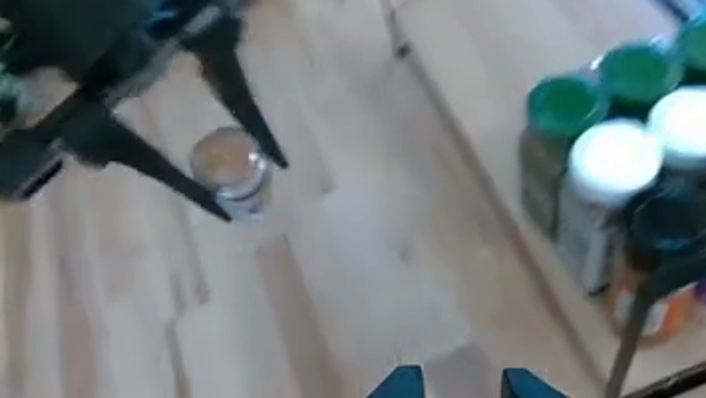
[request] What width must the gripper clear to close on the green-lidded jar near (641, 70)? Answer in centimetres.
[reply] 4.1 cm
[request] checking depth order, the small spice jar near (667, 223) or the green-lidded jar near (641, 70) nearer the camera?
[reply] The small spice jar
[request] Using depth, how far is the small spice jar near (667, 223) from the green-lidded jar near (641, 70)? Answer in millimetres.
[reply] 101 mm
